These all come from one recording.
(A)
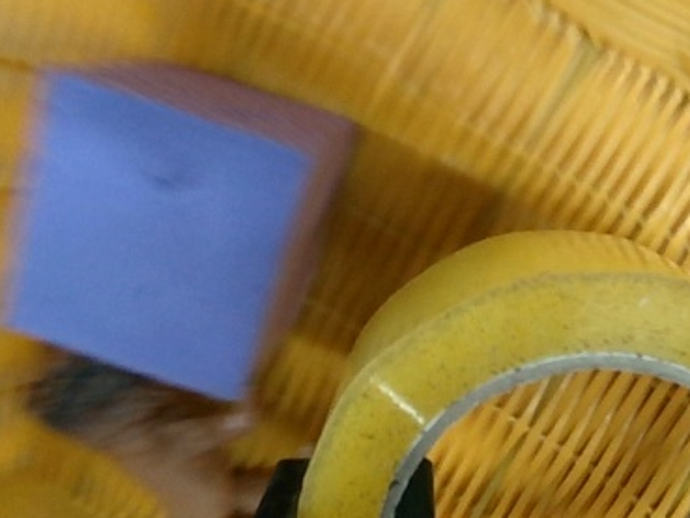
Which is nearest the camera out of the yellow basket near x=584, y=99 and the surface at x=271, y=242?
the surface at x=271, y=242

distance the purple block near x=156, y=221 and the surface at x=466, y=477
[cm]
approx. 12.8 centimeters

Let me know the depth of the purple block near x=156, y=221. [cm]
approx. 15.7 centimeters

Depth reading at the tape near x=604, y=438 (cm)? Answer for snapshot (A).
approx. 21.1 centimeters

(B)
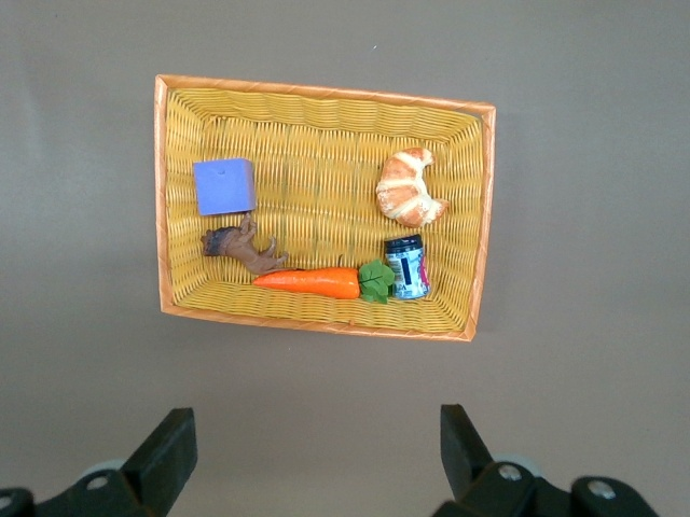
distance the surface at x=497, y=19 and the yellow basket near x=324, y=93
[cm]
approx. 25.2 centimeters

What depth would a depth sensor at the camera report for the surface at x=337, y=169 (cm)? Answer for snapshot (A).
approx. 18.9 centimeters

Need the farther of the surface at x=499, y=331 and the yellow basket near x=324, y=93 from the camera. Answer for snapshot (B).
the surface at x=499, y=331

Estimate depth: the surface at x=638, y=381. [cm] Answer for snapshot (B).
approx. 58.5 centimeters

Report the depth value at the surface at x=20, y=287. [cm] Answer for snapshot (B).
approx. 57.7 centimeters

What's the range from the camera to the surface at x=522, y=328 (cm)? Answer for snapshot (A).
approx. 12.4 centimeters

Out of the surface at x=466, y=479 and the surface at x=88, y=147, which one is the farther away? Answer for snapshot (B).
the surface at x=88, y=147

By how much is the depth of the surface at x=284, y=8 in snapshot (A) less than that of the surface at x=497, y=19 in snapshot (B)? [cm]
32.5 centimeters

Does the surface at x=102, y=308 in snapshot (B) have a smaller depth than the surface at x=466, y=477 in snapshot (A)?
no

